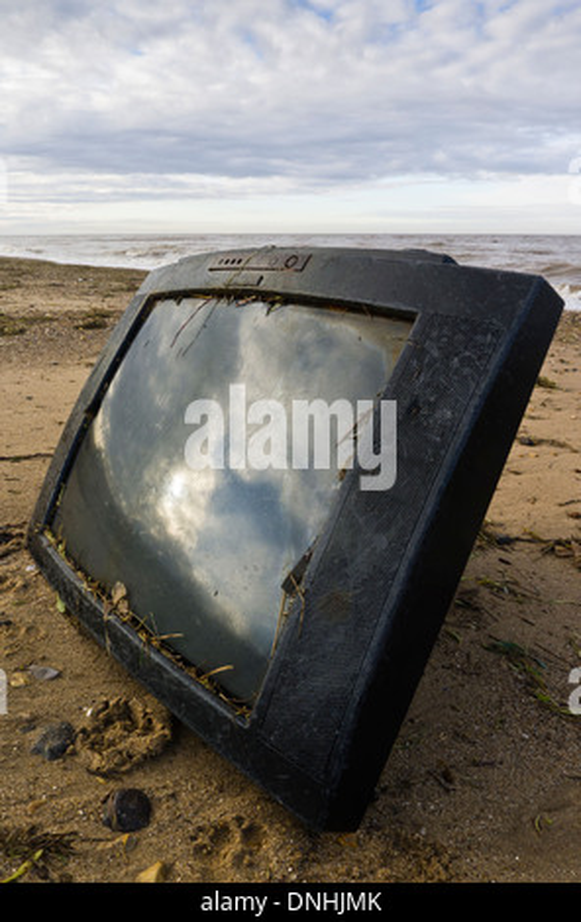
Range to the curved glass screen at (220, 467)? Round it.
88cm

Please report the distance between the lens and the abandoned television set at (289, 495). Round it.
82cm

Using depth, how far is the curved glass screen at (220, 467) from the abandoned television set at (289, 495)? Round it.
9cm

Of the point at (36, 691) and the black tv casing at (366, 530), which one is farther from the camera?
the point at (36, 691)

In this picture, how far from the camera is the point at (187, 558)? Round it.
89cm

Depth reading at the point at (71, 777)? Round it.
89cm

